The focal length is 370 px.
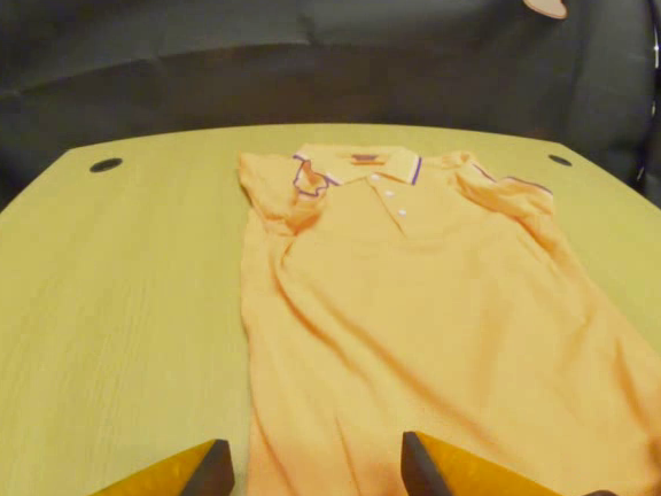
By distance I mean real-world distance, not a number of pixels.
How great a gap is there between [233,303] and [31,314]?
186 mm

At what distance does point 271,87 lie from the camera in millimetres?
698

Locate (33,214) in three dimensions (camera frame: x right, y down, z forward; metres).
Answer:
(-0.401, -0.064, 0.379)

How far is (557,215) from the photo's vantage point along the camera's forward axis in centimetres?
43.6

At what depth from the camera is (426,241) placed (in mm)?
349

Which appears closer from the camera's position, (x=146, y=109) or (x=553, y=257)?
(x=553, y=257)

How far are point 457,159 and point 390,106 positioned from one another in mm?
318

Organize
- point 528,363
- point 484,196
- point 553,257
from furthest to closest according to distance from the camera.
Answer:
point 484,196, point 553,257, point 528,363

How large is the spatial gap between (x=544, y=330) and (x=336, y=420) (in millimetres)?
182

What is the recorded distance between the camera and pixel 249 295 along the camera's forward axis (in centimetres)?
26.7

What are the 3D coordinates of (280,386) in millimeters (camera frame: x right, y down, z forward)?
(-30, 94, 204)

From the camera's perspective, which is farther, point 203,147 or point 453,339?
point 203,147

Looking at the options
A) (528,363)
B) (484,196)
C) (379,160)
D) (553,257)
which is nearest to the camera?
(528,363)

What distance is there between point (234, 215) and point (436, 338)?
25.0 cm

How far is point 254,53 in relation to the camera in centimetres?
64.6

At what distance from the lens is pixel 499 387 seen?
0.673 feet

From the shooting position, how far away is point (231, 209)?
1.286ft

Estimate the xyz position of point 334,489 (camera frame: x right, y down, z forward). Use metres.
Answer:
(0.004, 0.139, 0.150)

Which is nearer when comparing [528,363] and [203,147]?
[528,363]

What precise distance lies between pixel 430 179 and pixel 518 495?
44.3cm

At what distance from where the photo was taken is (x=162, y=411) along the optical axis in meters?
0.182

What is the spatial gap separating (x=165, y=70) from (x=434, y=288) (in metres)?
0.713

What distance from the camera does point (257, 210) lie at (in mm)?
371
